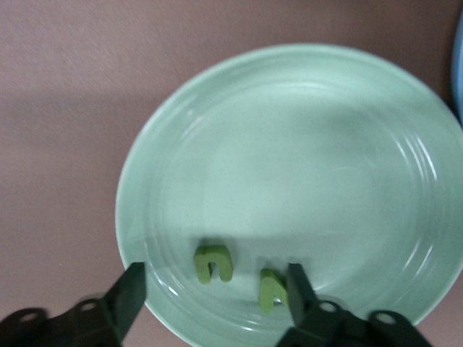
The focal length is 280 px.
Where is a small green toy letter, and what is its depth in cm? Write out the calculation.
Position in the image: (206, 254)
Endpoints: (195, 266), (232, 262)
Size in the image = sqrt((232 - 195)**2 + (266 - 262)**2) = 37 px
Actual size ~ 2.4 cm
Depth = focal length * actual size / size in the image = 280 * 2.4 / 37 = 18.2 cm
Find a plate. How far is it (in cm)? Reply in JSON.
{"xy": [312, 155], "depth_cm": 16.5}
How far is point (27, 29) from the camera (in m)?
0.152
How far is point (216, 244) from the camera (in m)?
0.184
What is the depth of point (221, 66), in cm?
12.8
